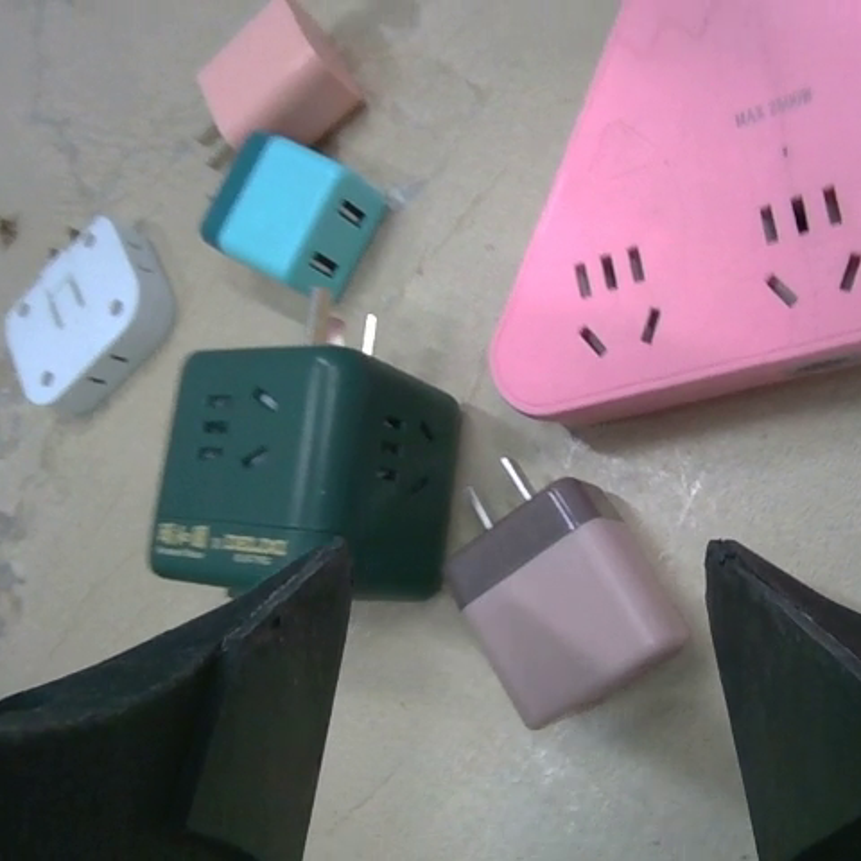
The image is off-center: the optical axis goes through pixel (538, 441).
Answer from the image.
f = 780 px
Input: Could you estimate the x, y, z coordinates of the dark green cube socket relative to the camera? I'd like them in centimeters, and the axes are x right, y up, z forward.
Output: (-5.1, -0.5, 16.9)
